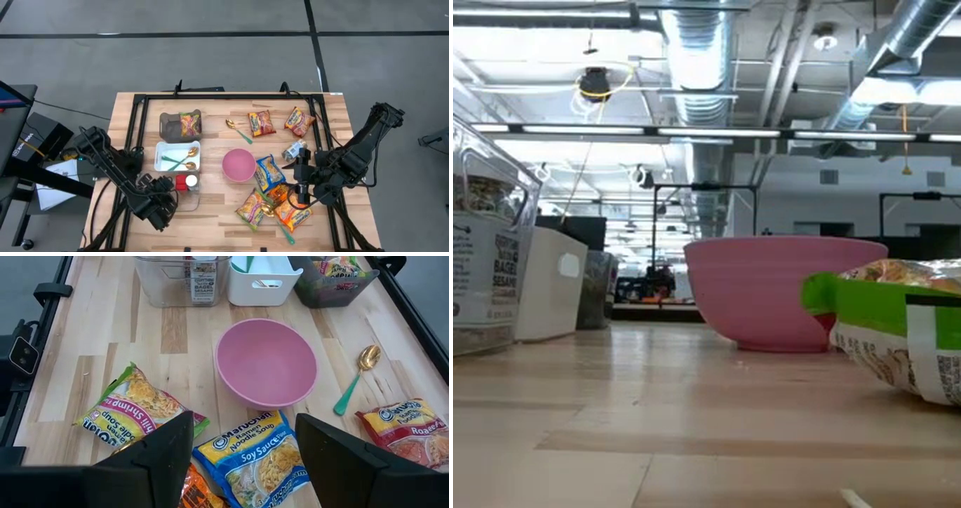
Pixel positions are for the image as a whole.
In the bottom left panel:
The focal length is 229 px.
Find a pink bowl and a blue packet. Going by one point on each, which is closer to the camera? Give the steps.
Pink bowl: pixel (265, 361), depth ~ 38.8 cm
Blue packet: pixel (256, 455), depth ~ 27.9 cm
Comparison: 27.9 < 38.8
Answer: blue packet
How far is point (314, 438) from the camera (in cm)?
8.7
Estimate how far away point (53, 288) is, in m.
0.421
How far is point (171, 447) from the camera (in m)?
0.074
